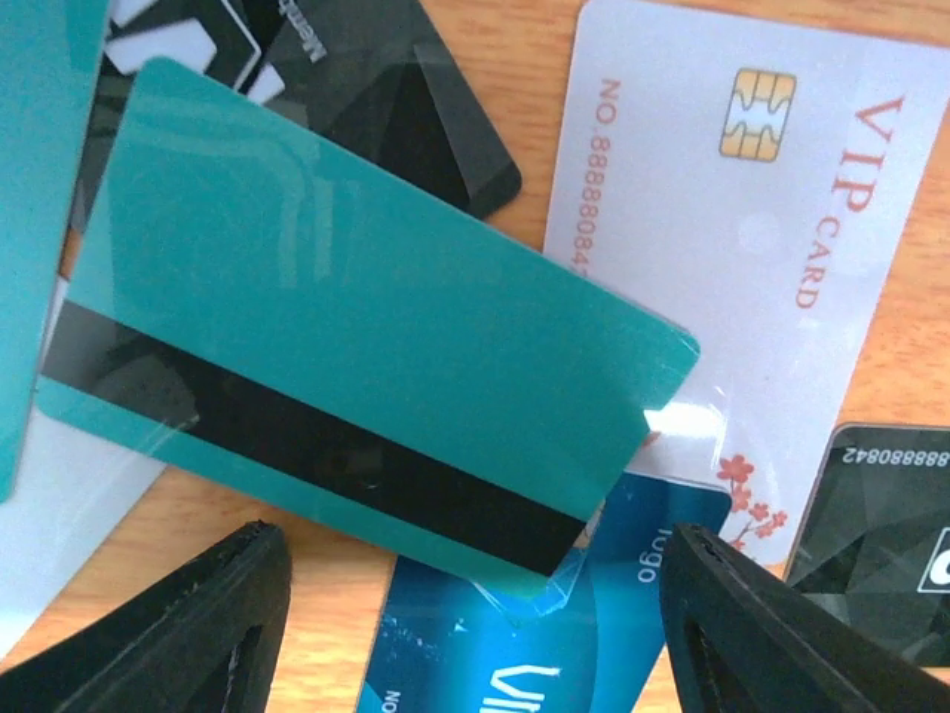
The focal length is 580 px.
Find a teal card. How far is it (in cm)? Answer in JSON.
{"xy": [342, 349], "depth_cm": 8.5}
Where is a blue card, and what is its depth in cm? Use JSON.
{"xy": [460, 646], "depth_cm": 10.6}
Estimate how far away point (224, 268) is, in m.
0.079
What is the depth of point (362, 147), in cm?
7.6
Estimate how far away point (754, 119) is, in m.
0.079
